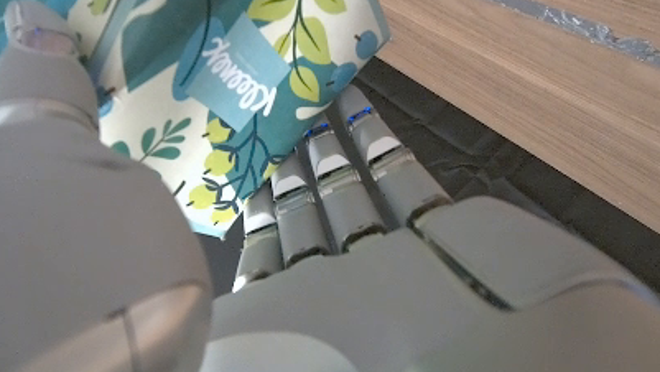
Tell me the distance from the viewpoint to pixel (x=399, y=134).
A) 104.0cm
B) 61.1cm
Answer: B
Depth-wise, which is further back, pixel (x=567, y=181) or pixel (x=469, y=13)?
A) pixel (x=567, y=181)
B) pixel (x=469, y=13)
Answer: A
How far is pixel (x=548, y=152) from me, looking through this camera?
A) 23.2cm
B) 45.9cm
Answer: B
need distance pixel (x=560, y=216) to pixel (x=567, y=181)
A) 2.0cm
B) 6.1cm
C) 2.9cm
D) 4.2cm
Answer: D
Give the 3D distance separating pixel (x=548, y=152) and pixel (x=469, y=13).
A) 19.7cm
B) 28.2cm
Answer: A
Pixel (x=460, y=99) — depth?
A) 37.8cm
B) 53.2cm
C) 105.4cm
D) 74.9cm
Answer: B
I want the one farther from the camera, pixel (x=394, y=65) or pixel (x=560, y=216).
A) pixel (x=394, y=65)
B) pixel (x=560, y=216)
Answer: A
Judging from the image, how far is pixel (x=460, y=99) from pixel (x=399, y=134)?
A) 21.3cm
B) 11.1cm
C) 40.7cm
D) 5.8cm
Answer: B
